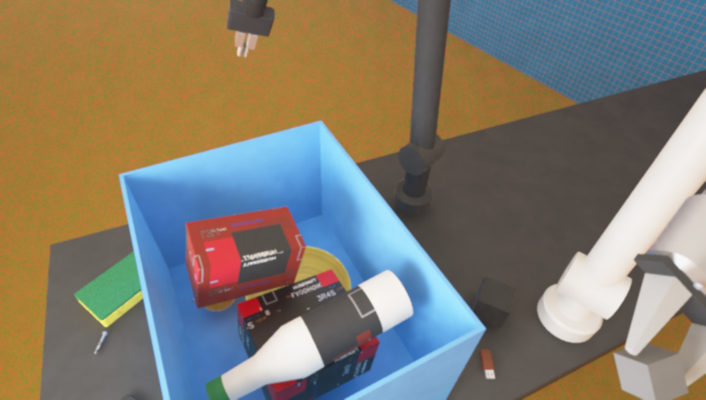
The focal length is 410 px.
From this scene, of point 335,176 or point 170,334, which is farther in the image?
point 335,176

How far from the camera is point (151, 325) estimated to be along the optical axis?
1.337ft

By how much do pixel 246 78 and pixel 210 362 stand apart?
8.062 feet

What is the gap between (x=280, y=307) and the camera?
1.731 feet

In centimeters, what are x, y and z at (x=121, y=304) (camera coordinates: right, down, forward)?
(-35.8, 16.2, 63.8)

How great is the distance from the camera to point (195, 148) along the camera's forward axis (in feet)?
7.324

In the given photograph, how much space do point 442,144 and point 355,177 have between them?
0.761 feet

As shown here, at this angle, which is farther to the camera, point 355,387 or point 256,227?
point 355,387

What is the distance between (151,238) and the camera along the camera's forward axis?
617 mm

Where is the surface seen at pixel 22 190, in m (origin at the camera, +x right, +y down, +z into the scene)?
(-1.583, -0.046, 1.967)

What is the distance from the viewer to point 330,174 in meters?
0.687

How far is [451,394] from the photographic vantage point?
585 mm

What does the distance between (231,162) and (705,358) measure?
0.569 meters

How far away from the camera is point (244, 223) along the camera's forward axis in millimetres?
499

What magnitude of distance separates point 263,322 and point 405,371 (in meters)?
0.201

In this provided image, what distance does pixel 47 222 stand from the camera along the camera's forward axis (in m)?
1.834

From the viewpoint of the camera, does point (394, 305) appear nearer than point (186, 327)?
Yes
